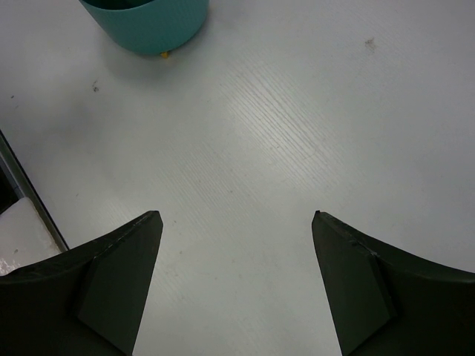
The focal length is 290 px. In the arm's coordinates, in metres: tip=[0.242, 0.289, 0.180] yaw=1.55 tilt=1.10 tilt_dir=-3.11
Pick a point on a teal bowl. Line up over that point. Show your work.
Teal bowl: at (144, 26)
Where the gripper would land: (256, 234)
Gap right in the picture ≈ -0.113 m
Gap up in the picture ≈ 0.218 m
Picture right, in the arm's axes = (cos(yaw), sin(yaw)) = (cos(1.55), sin(1.55)) = (0.021, 1.000)
Picture up, in the arm's axes = (-sin(yaw), cos(yaw)) = (-1.000, 0.021)
Move = gap right · picture right + gap up · picture up = -0.113 · (0.021, 1.000) + 0.218 · (-1.000, 0.021) = (-0.220, -0.108) m
New position = tip + move = (0.242, 0.289) + (-0.220, -0.108) = (0.022, 0.181) m
Distance to move = √((-0.220)² + (-0.108)²) = 0.245 m
Lined up to begin with (within 0.02 m)? 0.245 ≥ 0.02, so no
